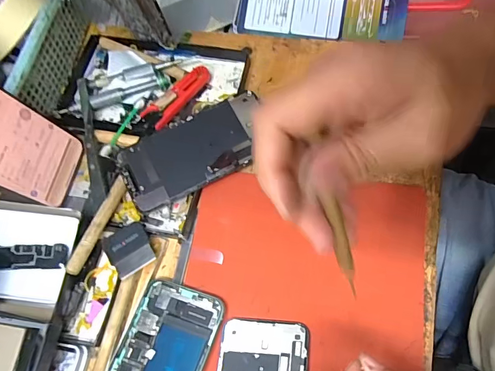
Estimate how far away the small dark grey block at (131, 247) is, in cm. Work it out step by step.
Edge pixels: (118, 228), (141, 270)
Actual size across the line of sight ~ 4.1 cm
Size in the image = sqrt((141 - 118)**2 + (270 - 228)**2) = 48 px
Focal length ~ 380 px
Distance = focal length * actual size / size in the image = 380 * 4.1 / 48 = 32.5 cm
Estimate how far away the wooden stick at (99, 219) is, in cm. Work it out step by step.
Edge pixels: (123, 180), (69, 275)
Actual size across the line of sight ~ 9.5 cm
Size in the image = sqrt((123 - 69)**2 + (275 - 180)**2) = 109 px
Distance = focal length * actual size / size in the image = 380 * 9.5 / 109 = 33.1 cm
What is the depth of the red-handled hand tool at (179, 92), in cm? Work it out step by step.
Edge pixels: (141, 119), (204, 66)
Actual size across the line of sight ~ 8.4 cm
Size in the image = sqrt((204 - 141)**2 + (119 - 66)**2) = 82 px
Distance = focal length * actual size / size in the image = 380 * 8.4 / 82 = 38.9 cm
